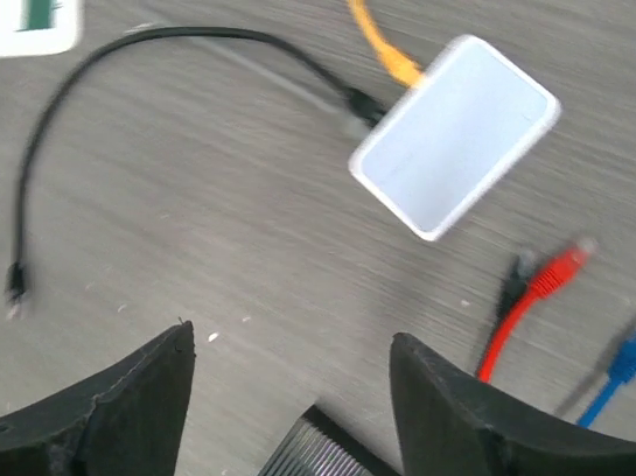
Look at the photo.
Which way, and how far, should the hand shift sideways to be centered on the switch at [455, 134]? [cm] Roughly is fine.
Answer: 9 cm right
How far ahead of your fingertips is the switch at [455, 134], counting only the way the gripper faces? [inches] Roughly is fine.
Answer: About 7 in
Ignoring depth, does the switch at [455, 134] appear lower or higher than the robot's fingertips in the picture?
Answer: Higher
